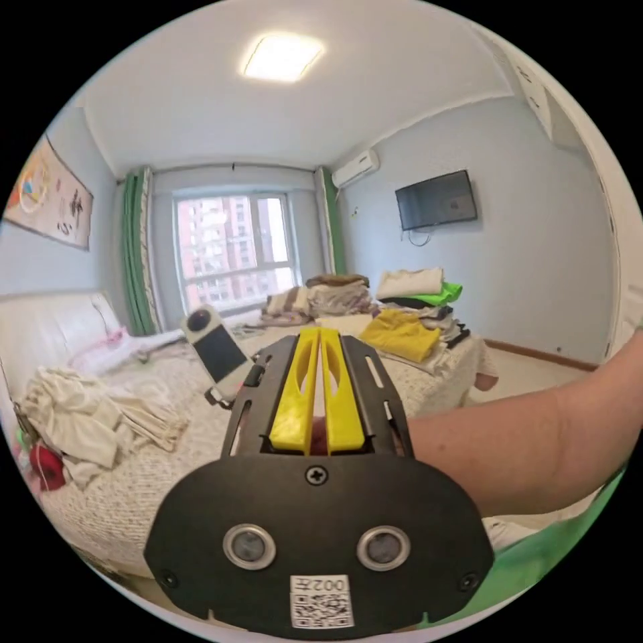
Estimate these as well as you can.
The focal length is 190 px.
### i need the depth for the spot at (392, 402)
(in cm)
Estimated at 7.5 cm.

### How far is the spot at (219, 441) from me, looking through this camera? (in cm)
Around 35.6 cm.

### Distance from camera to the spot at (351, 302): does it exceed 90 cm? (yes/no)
yes

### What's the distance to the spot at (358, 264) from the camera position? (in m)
It's about 3.040 m away.

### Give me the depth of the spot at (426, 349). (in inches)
The spot at (426, 349) sits about 21.9 in away.

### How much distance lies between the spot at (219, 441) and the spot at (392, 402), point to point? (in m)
~0.458 m

